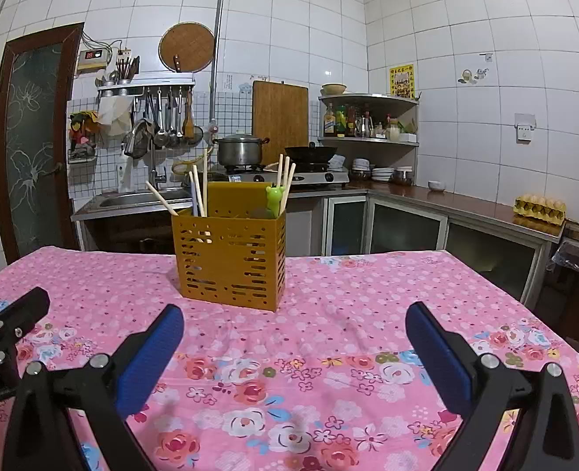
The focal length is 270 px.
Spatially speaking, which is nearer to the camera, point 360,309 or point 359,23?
point 360,309

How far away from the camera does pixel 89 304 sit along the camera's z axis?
12.70 inches

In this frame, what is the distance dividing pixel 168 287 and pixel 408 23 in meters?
2.329

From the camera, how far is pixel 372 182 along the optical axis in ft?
5.878

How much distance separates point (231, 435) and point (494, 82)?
1.927 m

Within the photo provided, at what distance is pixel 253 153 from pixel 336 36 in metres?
1.391

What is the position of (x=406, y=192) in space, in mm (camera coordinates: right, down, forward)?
(671, -241, 1435)

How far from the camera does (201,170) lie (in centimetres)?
155.9

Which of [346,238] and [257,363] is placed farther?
[346,238]

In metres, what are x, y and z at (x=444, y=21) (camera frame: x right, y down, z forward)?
(1.098, -1.502, 1.217)

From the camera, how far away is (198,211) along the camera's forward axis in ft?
1.358

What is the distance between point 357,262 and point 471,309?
24.1cm

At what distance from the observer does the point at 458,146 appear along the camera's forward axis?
1450 mm

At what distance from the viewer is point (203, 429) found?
175mm

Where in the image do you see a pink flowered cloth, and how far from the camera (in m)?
(336, 332), 0.314 m

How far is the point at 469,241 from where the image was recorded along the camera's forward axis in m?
1.035

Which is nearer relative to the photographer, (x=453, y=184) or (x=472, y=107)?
(x=472, y=107)

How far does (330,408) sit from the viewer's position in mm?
203
